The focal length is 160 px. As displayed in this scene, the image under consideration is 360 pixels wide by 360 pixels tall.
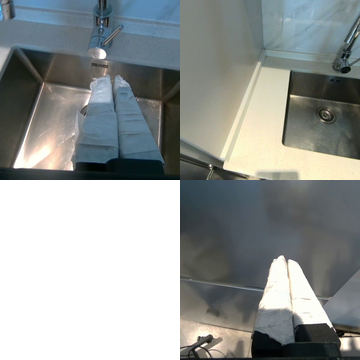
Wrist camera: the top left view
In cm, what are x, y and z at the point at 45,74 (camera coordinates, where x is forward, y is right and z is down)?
(59.8, -16.2, -5.6)

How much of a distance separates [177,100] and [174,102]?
2.7cm

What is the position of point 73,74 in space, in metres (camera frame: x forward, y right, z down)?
(0.554, -0.057, -0.052)

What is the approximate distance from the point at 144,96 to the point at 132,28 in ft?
0.828

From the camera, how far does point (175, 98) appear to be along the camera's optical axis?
1.610ft

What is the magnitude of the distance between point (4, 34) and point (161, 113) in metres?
0.577

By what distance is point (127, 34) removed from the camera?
1.479 ft

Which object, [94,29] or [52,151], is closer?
[94,29]

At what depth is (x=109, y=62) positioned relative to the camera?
17.30 inches

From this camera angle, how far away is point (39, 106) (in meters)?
0.620

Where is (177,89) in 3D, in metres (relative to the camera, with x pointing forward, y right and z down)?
(0.477, 0.266, -0.002)

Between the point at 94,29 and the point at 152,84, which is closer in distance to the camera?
the point at 94,29

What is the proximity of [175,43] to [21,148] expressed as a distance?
1.918 ft

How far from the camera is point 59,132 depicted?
22.85 inches

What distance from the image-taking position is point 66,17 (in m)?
0.452

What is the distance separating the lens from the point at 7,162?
49.7cm

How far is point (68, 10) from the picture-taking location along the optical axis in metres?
0.440

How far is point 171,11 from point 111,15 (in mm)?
156

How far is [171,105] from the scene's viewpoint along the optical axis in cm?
51.8

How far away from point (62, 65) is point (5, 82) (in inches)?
6.70
